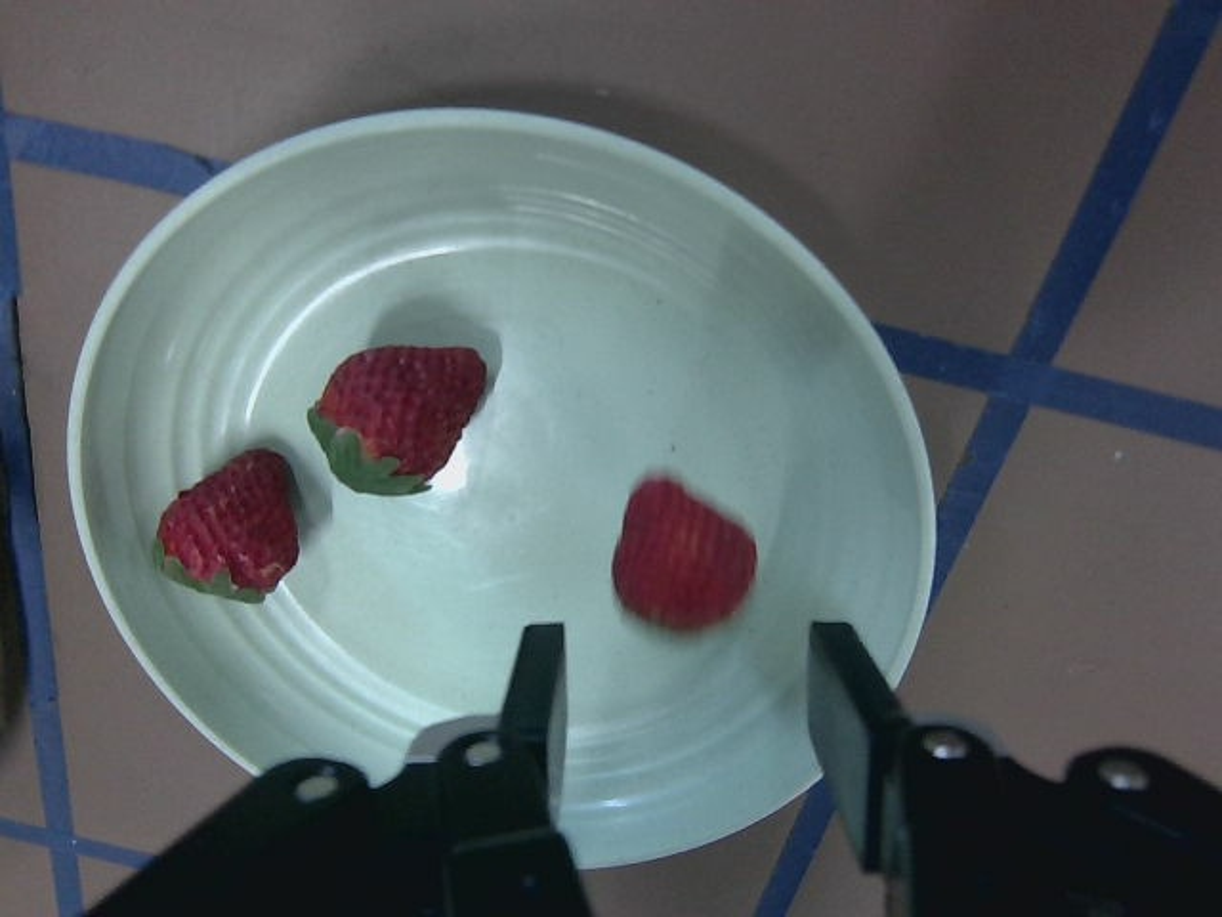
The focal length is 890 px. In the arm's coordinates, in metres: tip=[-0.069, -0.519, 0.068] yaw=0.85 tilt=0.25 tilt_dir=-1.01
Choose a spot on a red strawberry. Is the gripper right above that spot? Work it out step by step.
Red strawberry: pixel (684, 558)
Spot straight below the gripper: (697, 508)
Gap right in the image ~ -0.003 m
Gap up in the image ~ -0.010 m
Image right, in the arm's axes = (cos(yaw), sin(yaw)) = (cos(0.85), sin(0.85)) = (0.660, 0.751)
Image up, in the arm's axes = (-sin(yaw), cos(yaw)) = (-0.751, 0.660)
Move = gap right * image right + gap up * image up = -0.003 * (0.660, 0.751) + (-0.010) * (-0.751, 0.660) = (0.006, -0.009) m
New position = tip + move = (-0.069, -0.519) + (0.006, -0.009) = (-0.063, -0.528) m
Length of the move = sqrt(0.006**2 + (-0.009)**2) = 0.011 m
Lined up (within 0.02 m)? 0.011 < 0.02, so yes
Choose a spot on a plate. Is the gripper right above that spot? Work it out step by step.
Plate: pixel (655, 329)
Spot straight below the gripper: (697, 508)
Gap right in the image ~ -0.010 m
Gap up in the image ~ 0.043 m
Image right, in the arm's axes = (cos(yaw), sin(yaw)) = (cos(0.85), sin(0.85)) = (0.660, 0.751)
Image up, in the arm's axes = (-sin(yaw), cos(yaw)) = (-0.751, 0.660)
Move = gap right * image right + gap up * image up = -0.010 * (0.660, 0.751) + 0.043 * (-0.751, 0.660) = (-0.039, 0.021) m
New position = tip + move = (-0.069, -0.519) + (-0.039, 0.021) = (-0.108, -0.498) m
Length of the move = sqrt((-0.039)**2 + 0.021**2) = 0.044 m
Lined up (within 0.02 m)? 0.044 >= 0.02, so no
